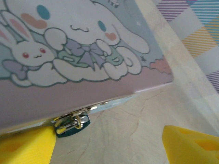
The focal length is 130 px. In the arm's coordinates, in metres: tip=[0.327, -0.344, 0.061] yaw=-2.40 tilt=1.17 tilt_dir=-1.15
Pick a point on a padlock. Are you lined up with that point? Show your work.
Padlock: pixel (70, 125)
Going straight down, the gripper lands at: (81, 142)
Error right in the image ~ -0.026 m
Error up in the image ~ 0.002 m
Image right, in the arm's axes = (cos(yaw), sin(yaw)) = (cos(-2.40), sin(-2.40)) = (-0.737, -0.675)
Image up, in the arm's axes = (-sin(yaw), cos(yaw)) = (0.675, -0.737)
Move = error right * image right + error up * image up = -0.026 * (-0.737, -0.675) + 0.002 * (0.675, -0.737) = (0.021, 0.016) m
Target = tip + move = (0.327, -0.344) + (0.021, 0.016) = (0.348, -0.328) m
Distance to move = sqrt(0.021**2 + 0.016**2) = 0.026 m
Lined up (within 0.02 m)? 0.026 >= 0.02, so no
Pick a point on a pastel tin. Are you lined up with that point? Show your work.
Pastel tin: pixel (86, 51)
Going straight down, the gripper lands at: (81, 142)
Error right in the image ~ -0.039 m (measured parallel to the ground, though from here the point appears right of the landing spot)
Error up in the image ~ 0.027 m
Image right, in the arm's axes = (cos(yaw), sin(yaw)) = (cos(-2.40), sin(-2.40)) = (-0.737, -0.675)
Image up, in the arm's axes = (-sin(yaw), cos(yaw)) = (0.675, -0.737)
Move = error right * image right + error up * image up = -0.039 * (-0.737, -0.675) + 0.027 * (0.675, -0.737) = (0.047, 0.006) m
Target = tip + move = (0.327, -0.344) + (0.047, 0.006) = (0.374, -0.338) m
Distance to move = sqrt(0.047**2 + 0.006**2) = 0.047 m
Lined up (within 0.02 m)? 0.047 >= 0.02, so no
